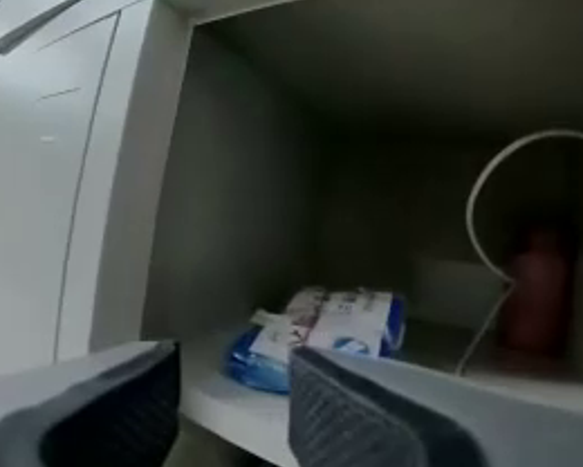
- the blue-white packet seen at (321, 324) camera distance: 0.223 m
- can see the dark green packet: no
